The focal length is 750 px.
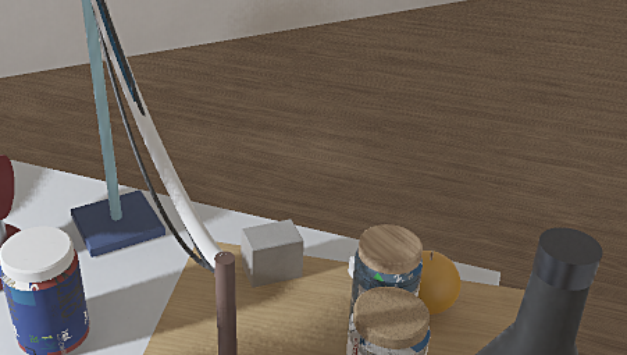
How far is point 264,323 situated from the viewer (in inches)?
29.76

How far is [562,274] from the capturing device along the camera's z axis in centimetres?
39.4

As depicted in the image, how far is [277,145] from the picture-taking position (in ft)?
8.708

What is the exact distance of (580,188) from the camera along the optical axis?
2512mm

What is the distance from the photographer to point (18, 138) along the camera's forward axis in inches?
103.29

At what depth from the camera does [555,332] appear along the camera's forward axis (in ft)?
1.361

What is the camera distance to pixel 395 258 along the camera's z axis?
659 millimetres

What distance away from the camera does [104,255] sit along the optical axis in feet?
2.721

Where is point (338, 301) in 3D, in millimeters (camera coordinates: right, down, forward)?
(25, 129, 789)

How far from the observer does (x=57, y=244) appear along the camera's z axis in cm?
66.8

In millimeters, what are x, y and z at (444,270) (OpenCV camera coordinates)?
(125, 91, 752)
